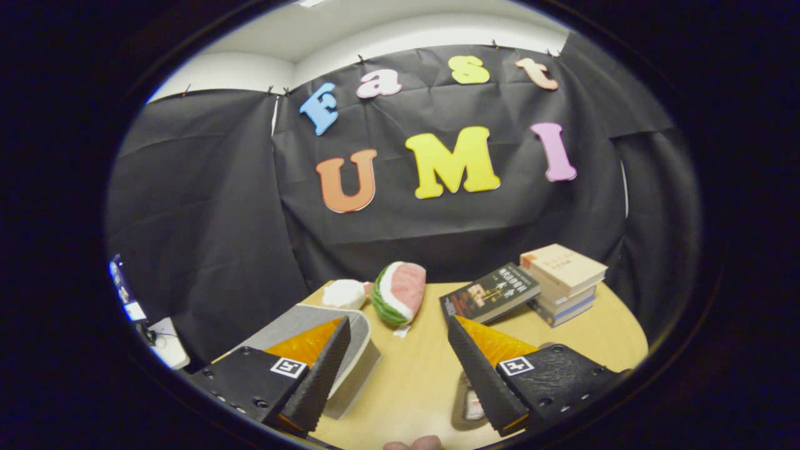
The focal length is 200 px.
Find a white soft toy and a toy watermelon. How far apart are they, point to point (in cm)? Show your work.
White soft toy: pixel (342, 295), depth ≈ 57.2 cm
Toy watermelon: pixel (398, 289), depth ≈ 53.4 cm
Gap in the image plane ≈ 18.1 cm
Depth gap = 57.2 − 53.4 = 3.8 cm
Distance = √(gap in the image plane² + depth gap²) = √(18.1² + 3.8²) = 18.5 cm
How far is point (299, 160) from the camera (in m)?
0.93
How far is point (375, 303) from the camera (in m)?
0.52
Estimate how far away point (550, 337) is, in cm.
30.5
